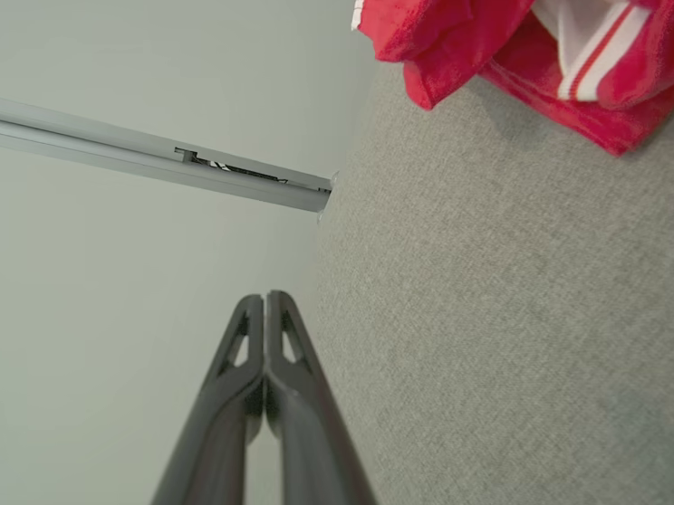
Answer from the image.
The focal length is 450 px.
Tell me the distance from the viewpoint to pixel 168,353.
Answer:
I'd estimate 0.844 meters.
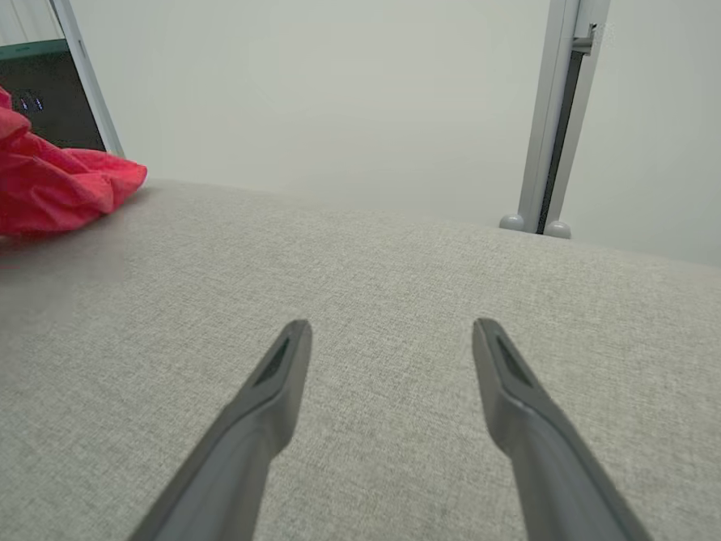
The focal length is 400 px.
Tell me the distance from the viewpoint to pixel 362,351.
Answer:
I'd estimate 0.198 meters.
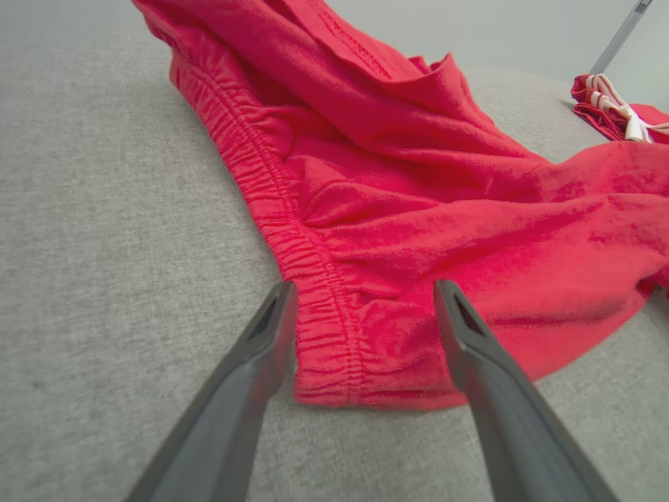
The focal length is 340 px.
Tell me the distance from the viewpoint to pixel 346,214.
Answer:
I'd estimate 0.136 meters.
